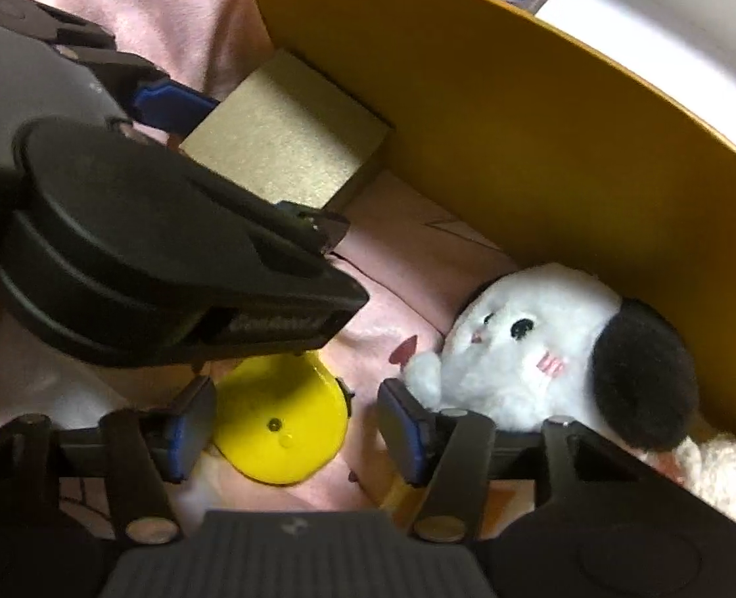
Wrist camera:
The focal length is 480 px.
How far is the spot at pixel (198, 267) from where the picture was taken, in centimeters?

7.2

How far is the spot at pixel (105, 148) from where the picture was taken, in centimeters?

7.6

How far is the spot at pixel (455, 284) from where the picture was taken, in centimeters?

19.4

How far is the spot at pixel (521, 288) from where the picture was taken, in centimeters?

14.2

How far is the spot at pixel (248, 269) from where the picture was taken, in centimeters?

8.5

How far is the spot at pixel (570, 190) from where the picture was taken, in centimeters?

13.1

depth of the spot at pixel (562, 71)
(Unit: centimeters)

9.7

